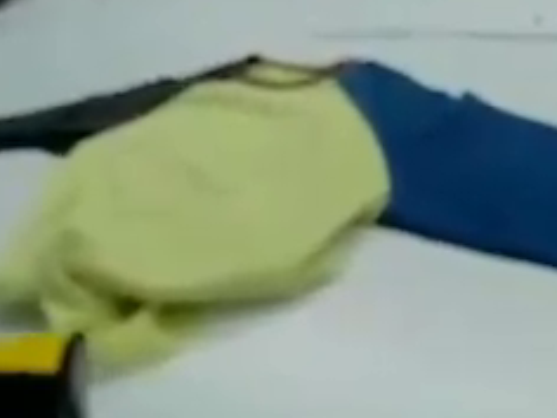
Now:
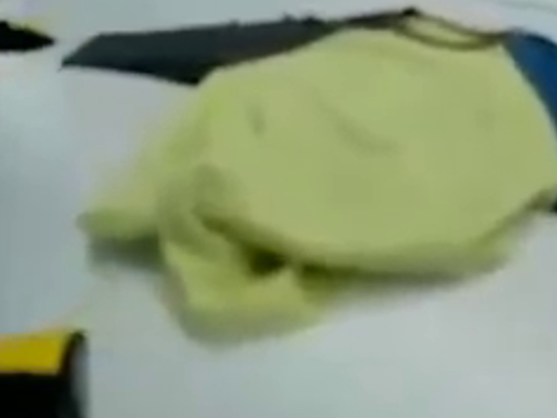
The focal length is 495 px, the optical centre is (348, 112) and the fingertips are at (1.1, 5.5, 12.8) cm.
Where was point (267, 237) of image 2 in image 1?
[121, 284]
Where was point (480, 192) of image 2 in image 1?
[309, 217]
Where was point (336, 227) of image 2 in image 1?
[181, 268]
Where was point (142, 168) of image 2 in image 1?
[23, 237]
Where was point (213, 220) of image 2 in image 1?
[77, 276]
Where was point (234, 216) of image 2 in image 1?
[91, 270]
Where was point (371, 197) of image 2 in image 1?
[212, 237]
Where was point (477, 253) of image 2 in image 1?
[307, 273]
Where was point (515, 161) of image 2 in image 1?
[342, 183]
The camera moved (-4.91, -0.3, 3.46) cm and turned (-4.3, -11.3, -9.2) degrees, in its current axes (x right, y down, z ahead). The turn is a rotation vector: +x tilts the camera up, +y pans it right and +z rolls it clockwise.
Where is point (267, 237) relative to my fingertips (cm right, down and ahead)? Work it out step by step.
Match in image 1: (121, 284)
Lens distortion: too large to triangulate
Depth by eye ~ 24.5 cm
Right of the camera ~ -4.1 cm
Down from the camera ~ 6.4 cm
From the fingertips = (right, down, depth) - fingertips = (-4.1, 6.4, 24.5) - (1.1, 5.5, 12.8) = (-5.2, 0.9, 11.7) cm
Between the fingers? no
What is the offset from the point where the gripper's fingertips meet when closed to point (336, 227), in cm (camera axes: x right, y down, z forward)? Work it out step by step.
Match in image 1: (181, 268)
Lens distortion: too large to triangulate
Depth by eye ~ 25.4 cm
Right of the camera = (x - centre x) * depth / focal length = (336 - 348) * 25.4 / 495 = -0.6 cm
Down from the camera = (y - centre y) * depth / focal length = (227 - 112) * 25.4 / 495 = 5.9 cm
From the fingertips = (right, down, depth) - fingertips = (-0.6, 5.9, 25.4) - (1.1, 5.5, 12.8) = (-1.7, 0.4, 12.6) cm
Between the fingers? no
